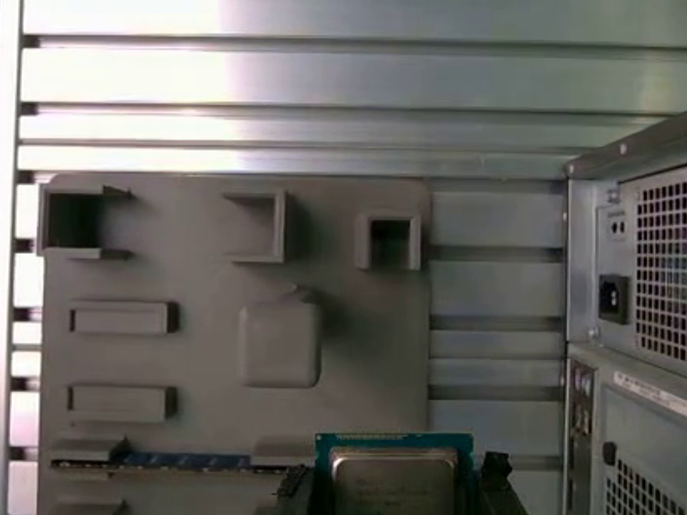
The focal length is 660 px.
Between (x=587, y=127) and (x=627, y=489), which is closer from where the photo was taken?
(x=627, y=489)

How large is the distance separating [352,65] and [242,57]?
0.06 metres

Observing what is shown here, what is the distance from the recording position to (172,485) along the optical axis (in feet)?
1.24

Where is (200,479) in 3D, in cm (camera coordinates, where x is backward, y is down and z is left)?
(-37.7, 12.5, 8.0)

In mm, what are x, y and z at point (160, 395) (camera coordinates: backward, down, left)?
(-365, 76, 100)

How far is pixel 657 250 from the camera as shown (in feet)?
0.96

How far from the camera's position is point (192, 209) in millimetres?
377

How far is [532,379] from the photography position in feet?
1.25

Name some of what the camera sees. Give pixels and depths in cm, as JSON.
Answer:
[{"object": "thin blue-flecked strip", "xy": [199, 460], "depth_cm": 36.8}, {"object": "tray", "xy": [372, 359], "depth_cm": 37.5}]

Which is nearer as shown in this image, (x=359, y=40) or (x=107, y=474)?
(x=107, y=474)

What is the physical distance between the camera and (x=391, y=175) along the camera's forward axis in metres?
0.38

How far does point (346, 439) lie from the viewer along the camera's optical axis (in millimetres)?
157

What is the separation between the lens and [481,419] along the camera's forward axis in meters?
0.38

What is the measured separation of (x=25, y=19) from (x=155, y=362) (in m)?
0.22

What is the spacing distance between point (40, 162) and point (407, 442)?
1.038 feet

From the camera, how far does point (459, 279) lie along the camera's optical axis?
381 mm

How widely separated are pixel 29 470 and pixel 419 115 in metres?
0.30
